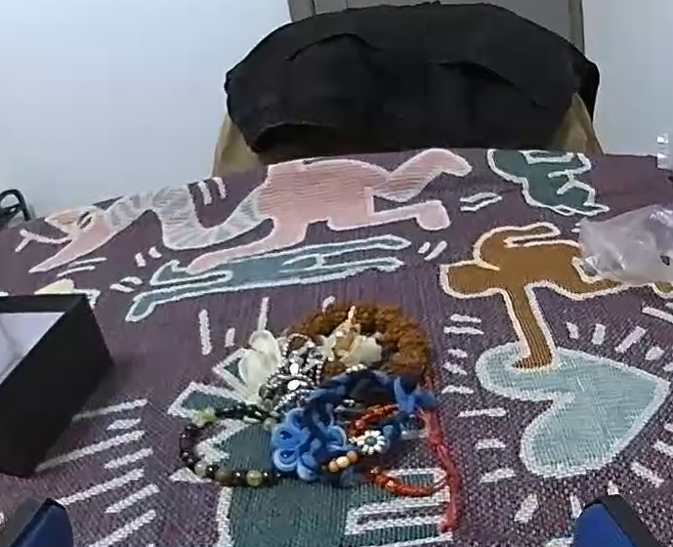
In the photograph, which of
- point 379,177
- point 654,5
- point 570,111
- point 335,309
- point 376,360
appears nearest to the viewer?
point 376,360

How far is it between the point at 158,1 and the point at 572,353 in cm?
169.7

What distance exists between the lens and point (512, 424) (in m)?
0.302

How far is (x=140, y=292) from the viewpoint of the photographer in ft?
1.626

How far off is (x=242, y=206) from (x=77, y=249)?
0.185m

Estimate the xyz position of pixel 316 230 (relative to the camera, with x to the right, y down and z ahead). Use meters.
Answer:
(-0.018, -0.040, 0.550)

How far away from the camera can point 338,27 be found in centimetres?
79.7

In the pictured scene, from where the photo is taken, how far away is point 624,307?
37.9 cm

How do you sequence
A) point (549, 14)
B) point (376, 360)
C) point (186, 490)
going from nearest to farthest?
point (186, 490) < point (376, 360) < point (549, 14)

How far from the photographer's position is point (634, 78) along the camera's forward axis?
1402 mm

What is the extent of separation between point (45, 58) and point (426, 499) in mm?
1902

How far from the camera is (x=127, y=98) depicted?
1.773 m

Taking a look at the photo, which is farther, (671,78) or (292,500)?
(671,78)

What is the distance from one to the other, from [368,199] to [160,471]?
349mm

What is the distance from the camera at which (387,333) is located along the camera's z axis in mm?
372

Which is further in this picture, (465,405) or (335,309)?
(335,309)

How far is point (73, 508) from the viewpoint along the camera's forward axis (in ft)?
0.941

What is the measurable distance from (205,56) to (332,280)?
1482 millimetres

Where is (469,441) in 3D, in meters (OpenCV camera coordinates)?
(0.069, 0.085, 0.297)

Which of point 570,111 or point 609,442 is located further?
point 570,111

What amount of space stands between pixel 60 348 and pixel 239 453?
138 millimetres

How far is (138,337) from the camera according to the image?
17.04 inches

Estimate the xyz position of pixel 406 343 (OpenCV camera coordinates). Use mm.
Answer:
(42, 41, 355)
